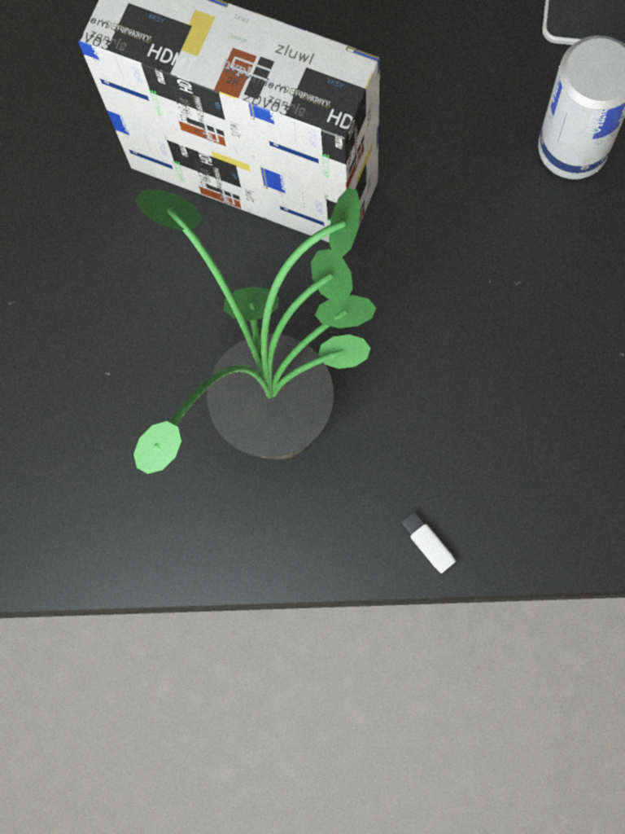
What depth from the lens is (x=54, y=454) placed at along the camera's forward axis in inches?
42.31

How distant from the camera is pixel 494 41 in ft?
3.707

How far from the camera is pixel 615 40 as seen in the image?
0.985 m

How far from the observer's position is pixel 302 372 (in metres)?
1.001

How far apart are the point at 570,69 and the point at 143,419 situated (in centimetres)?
38.8

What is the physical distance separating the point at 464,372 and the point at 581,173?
172 millimetres

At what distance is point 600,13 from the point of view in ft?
3.683

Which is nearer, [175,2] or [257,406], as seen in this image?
[175,2]

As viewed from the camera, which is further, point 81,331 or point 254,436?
point 81,331

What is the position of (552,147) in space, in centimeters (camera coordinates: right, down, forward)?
(17.3, -19.5, 106.7)

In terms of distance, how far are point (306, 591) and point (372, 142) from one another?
12.50 inches

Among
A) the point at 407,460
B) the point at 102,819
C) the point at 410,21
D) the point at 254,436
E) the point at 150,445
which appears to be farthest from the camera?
the point at 102,819

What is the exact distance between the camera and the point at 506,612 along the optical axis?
1897 mm

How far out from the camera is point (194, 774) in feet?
6.131

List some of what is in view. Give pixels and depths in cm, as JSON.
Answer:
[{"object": "can", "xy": [584, 107], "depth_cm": 98.0}, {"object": "box", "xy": [238, 106], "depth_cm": 91.1}]

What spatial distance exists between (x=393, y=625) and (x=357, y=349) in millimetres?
1006

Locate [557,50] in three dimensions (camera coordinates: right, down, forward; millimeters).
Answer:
(187, -280, 1126)

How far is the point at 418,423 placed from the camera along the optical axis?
3.509ft
